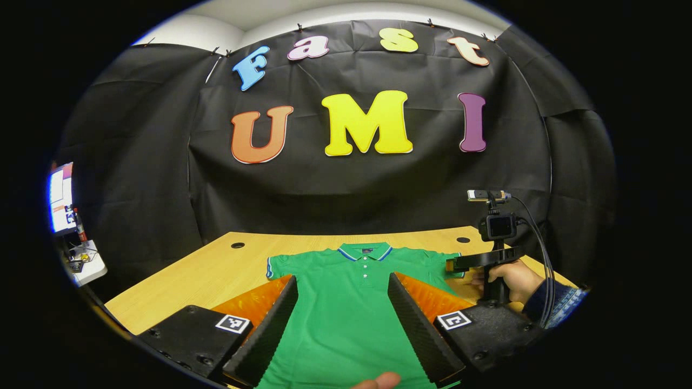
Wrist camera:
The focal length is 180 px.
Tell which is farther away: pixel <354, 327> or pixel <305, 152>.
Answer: pixel <305, 152>
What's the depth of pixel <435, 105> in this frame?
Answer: 51.2 cm
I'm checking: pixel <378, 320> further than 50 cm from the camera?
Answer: no
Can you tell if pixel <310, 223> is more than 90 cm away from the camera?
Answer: no
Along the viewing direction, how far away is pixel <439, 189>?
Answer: 61.3 cm
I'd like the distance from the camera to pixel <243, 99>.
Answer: 61.1 cm
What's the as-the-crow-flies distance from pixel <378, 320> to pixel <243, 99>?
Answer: 104.6 cm
